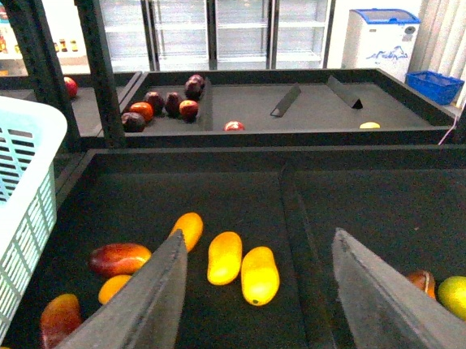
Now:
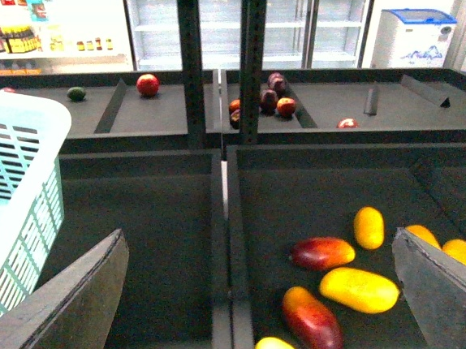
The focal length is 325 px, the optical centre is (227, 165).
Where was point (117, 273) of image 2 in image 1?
on the gripper
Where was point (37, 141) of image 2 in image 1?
[32, 144]
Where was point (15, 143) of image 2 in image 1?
[10, 146]
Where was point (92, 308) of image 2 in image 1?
on the gripper
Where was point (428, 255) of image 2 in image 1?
on the gripper
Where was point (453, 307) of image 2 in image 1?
on the gripper
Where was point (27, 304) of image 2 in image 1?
on the gripper
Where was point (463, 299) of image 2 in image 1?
on the gripper
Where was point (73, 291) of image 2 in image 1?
on the gripper
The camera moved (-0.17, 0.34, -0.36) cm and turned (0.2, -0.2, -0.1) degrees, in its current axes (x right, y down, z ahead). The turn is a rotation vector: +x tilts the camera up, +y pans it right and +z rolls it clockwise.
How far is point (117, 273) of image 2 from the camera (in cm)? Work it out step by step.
Same point in image 1: it moves with the camera, so can't triangulate
Depth by eye ≈ 9.2 cm
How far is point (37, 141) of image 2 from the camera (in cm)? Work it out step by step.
Same point in image 1: (32, 144)
Lens distortion: small
Without the rotation = (32, 144) rotated by (-0.2, 0.2, 0.1) degrees = (34, 145)
Disparity in y = 145 - 141 = 4 px, too small to triangulate
Depth by eye ≈ 51.7 cm
